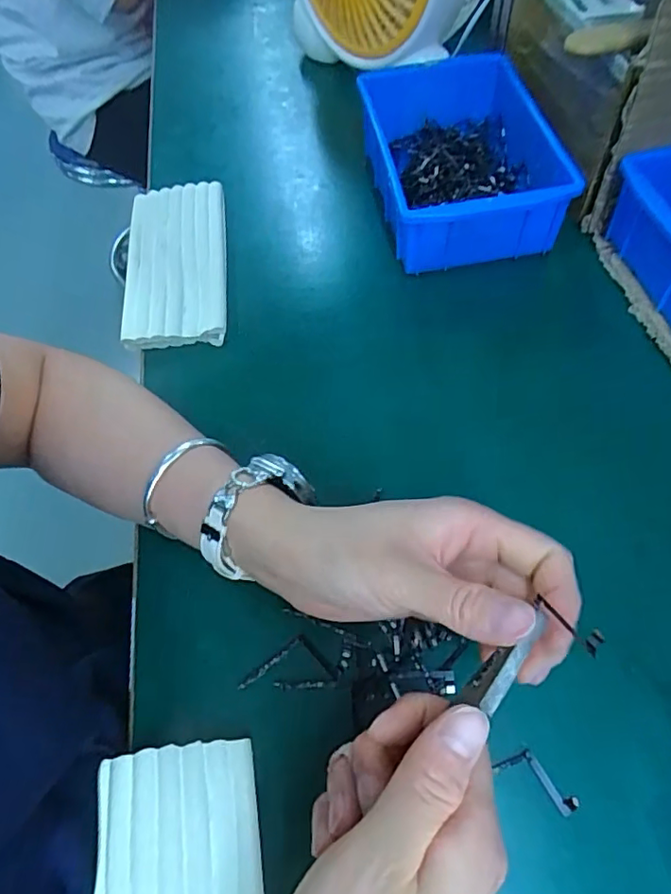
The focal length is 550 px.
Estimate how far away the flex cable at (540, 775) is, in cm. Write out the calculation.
Edges: (501, 759), (578, 808)
Physical size: about 4.4 cm
Size in pixels = sqrt((578 - 501)^2 + (808 - 759)^2) = 91 px
Distance from the camera = focal length * physical size / size in pixels = 550 * 4.4 / 91 = 26.6 cm
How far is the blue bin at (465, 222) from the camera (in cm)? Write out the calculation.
Edges: (381, 207), (579, 171)
Physical size: about 16.7 cm
Size in pixels = sqrt((579 - 381)^2 + (207 - 171)^2) = 201 px
Distance from the camera = focal length * physical size / size in pixels = 550 * 16.7 / 201 = 45.7 cm
